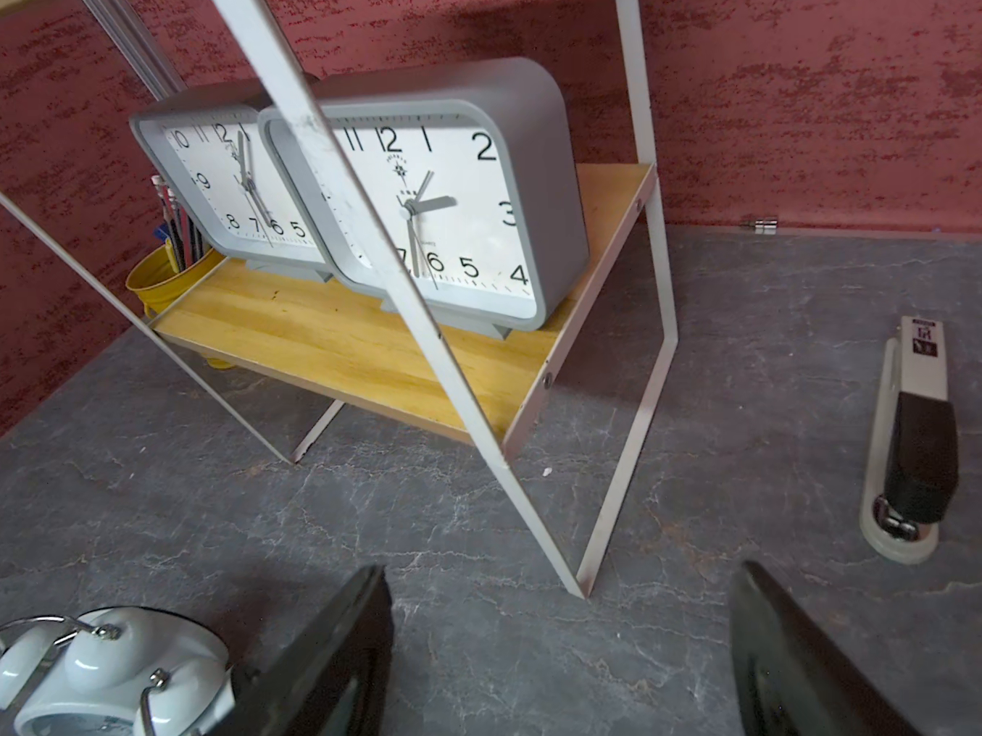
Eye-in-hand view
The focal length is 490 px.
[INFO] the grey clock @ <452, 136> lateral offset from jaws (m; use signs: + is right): -0.041
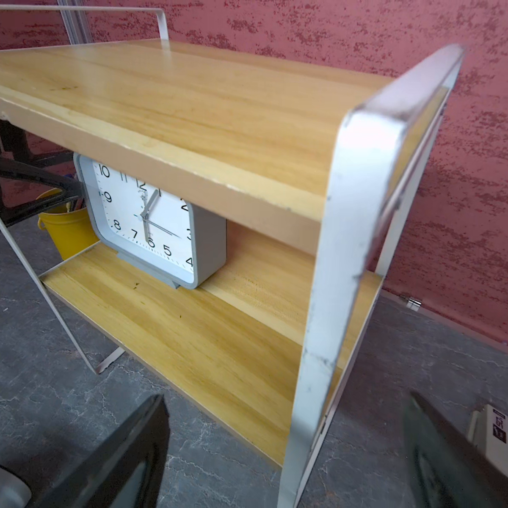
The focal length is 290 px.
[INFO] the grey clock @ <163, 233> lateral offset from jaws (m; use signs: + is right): -0.115
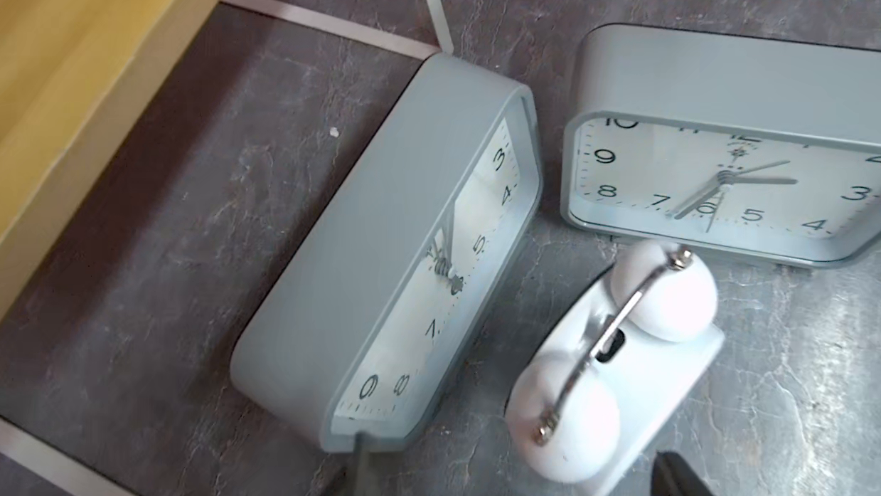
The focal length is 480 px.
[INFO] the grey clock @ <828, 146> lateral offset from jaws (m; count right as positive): 0.111
